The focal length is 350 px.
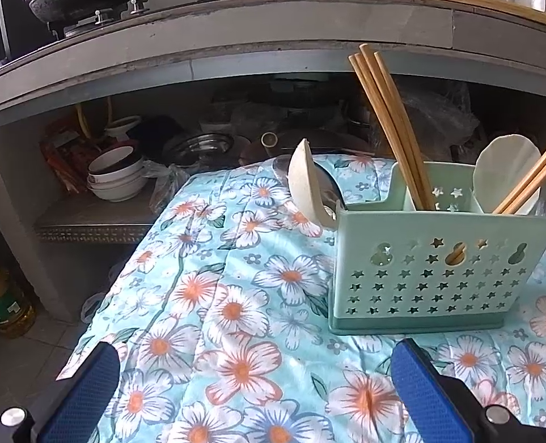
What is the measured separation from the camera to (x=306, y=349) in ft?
0.923

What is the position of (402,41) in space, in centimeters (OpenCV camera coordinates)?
(16.7, -23.5, 38.5)

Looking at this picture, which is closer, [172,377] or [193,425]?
[193,425]

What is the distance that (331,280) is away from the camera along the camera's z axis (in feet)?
1.144

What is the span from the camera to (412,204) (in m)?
0.254

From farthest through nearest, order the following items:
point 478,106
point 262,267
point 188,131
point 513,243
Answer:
point 188,131 → point 478,106 → point 262,267 → point 513,243

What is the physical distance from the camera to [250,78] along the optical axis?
0.878 metres

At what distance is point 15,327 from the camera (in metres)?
0.861

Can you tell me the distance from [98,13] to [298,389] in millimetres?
667

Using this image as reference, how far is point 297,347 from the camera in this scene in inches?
11.13

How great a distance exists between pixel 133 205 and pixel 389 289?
2.254ft

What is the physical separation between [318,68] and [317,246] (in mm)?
263

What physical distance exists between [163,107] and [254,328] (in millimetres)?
999

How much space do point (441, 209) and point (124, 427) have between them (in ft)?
1.051

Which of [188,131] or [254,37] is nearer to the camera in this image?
[254,37]

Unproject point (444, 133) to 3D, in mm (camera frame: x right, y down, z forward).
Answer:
(316, -165, 573)

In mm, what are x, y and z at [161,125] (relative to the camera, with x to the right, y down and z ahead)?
(-349, -309, 1036)

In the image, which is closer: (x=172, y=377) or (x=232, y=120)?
(x=172, y=377)

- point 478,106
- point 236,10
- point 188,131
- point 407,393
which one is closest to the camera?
point 407,393

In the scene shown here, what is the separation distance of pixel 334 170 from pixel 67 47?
465mm

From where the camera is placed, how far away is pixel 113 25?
415mm

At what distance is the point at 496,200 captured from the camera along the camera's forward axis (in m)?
0.249

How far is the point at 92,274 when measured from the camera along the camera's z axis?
1004 millimetres
